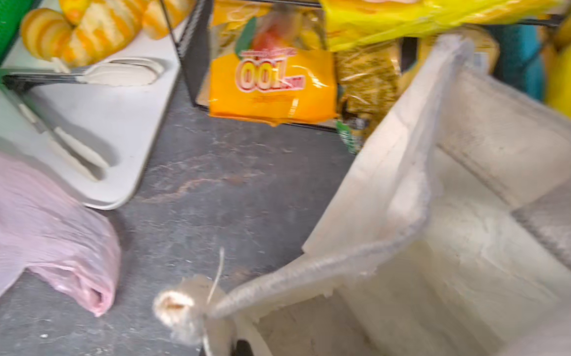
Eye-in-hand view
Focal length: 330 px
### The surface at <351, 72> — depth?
Its depth is about 34.6 centimetres.

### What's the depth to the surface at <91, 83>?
Roughly 41.1 centimetres from the viewpoint.

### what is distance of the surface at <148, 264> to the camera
Its depth is about 33.1 centimetres.

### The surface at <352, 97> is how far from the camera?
35.4 centimetres or so.

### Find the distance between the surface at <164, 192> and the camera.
Looks like 36.4 centimetres.

